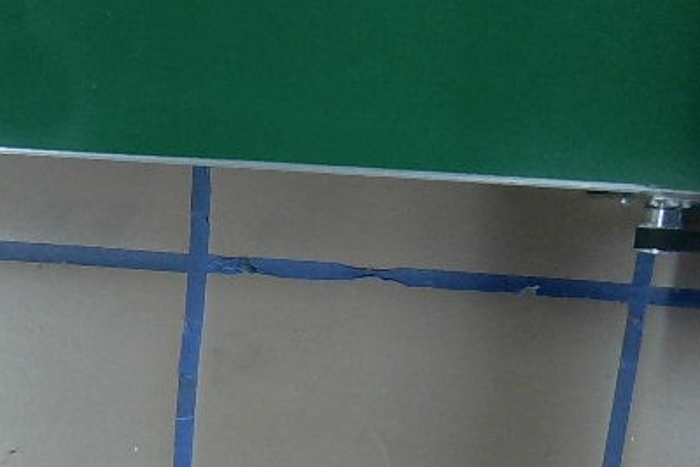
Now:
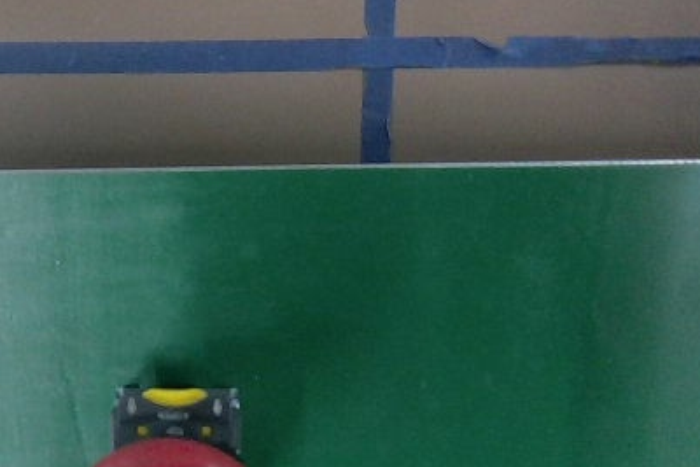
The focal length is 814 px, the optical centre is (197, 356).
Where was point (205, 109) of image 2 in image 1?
out of view
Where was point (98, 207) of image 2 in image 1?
out of view
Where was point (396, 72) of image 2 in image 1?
out of view
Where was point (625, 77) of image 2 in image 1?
out of view
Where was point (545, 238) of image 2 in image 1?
out of view
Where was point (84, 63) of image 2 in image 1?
out of view
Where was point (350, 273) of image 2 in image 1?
out of view
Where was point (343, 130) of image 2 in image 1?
out of view
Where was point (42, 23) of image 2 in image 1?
out of view
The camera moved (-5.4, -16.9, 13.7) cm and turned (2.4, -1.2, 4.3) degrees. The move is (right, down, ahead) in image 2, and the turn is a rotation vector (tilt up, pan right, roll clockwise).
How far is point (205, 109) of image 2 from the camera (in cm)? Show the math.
Same point in image 1: out of view, so can't triangulate
Depth by eye ≈ 26.8 cm
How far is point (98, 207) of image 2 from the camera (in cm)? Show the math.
Same point in image 1: out of view, so can't triangulate
Depth by eye ≈ 20.3 cm
